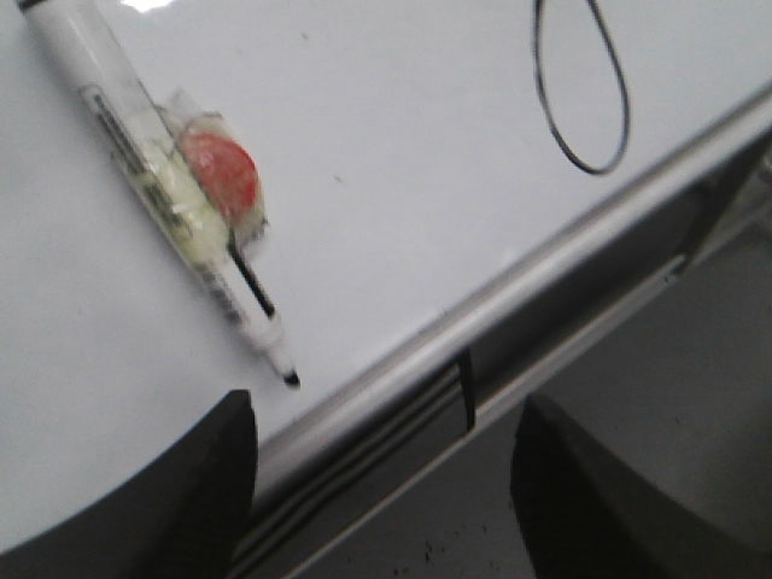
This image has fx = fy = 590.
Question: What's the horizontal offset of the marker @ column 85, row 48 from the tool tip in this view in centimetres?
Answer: left: 6.9 centimeters

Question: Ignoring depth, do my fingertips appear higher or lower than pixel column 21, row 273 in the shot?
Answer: lower

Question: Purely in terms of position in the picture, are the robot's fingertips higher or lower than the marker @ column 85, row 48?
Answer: lower

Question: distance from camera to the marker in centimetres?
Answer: approximately 13.9 centimeters

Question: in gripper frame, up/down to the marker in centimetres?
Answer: up: 7.0 centimeters

